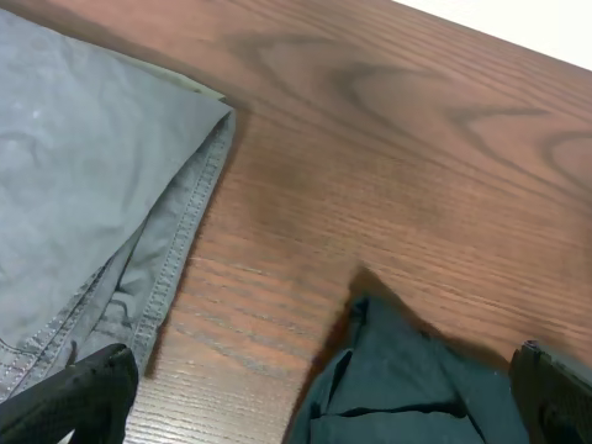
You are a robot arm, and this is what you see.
deeper object, the point at (323, 252) vs the point at (90, 228) ... point at (323, 252)
the point at (498, 105) camera depth (mm) ... 364
the point at (21, 225) distance to camera (mm) ... 236
the point at (21, 225) to the point at (498, 105) dist (mm) ... 386
